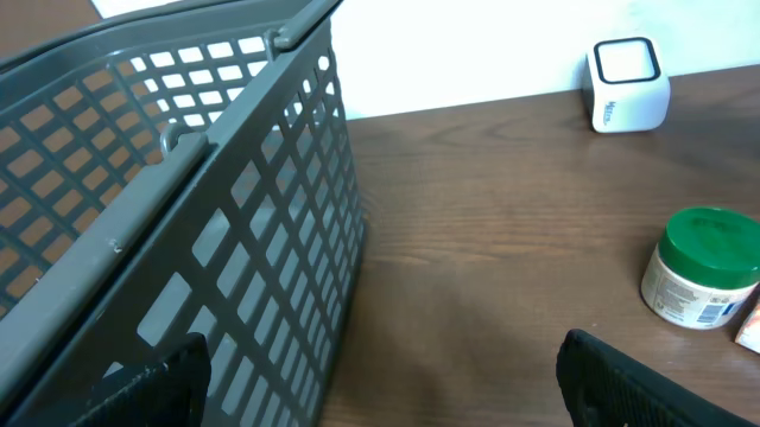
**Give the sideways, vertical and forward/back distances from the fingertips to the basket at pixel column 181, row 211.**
Left by 6.7 centimeters, up by 1.7 centimeters and forward by 4.3 centimeters.

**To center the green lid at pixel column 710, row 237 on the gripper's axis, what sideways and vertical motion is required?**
Right by 24.7 centimeters and down by 7.2 centimeters.

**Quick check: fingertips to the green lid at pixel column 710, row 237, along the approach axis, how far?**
~18.2 centimeters.

